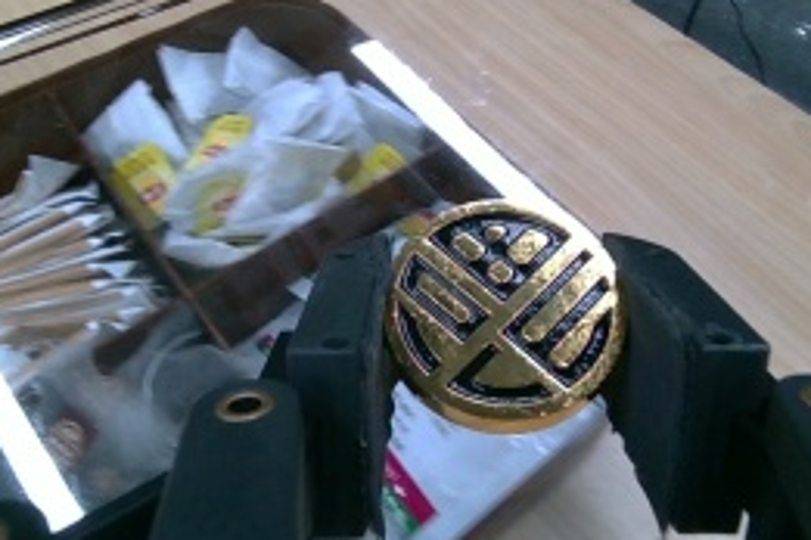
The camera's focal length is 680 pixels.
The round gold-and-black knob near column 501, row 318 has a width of 1.2 inches.
